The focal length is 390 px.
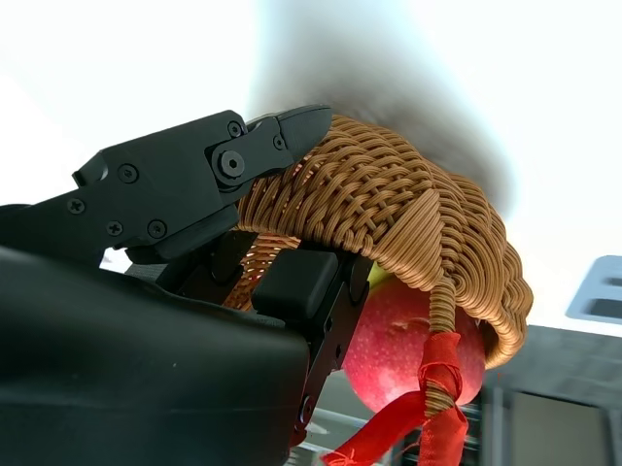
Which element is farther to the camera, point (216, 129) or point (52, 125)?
point (52, 125)

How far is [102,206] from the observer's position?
0.076 meters

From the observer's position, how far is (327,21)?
0.168m

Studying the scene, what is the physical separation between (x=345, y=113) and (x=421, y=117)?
40 millimetres

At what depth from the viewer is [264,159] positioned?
100 millimetres

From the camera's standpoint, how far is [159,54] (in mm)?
207

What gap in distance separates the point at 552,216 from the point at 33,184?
0.450 m

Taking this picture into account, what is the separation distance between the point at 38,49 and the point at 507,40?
0.257 meters

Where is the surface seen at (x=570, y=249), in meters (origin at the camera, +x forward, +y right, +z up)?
(0.248, 0.167, -0.009)

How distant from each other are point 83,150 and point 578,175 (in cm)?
34.2

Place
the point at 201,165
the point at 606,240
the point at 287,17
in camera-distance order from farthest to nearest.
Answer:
the point at 606,240 → the point at 287,17 → the point at 201,165

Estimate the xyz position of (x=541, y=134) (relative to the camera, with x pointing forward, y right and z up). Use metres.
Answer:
(0.185, 0.111, 0.049)

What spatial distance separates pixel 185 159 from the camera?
86 millimetres

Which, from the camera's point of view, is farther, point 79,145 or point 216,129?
point 79,145

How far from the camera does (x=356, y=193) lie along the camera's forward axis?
0.131m

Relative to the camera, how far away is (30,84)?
0.841 feet

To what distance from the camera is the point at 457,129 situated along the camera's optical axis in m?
0.196

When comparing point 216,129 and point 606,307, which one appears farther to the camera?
point 606,307

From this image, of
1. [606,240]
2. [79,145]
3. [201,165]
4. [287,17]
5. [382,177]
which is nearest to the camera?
[201,165]

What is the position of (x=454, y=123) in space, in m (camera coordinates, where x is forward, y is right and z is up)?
(0.194, 0.071, 0.057)

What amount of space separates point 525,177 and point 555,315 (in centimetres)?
17.1

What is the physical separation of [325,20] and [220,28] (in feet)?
0.175

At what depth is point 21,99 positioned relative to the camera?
0.271 m
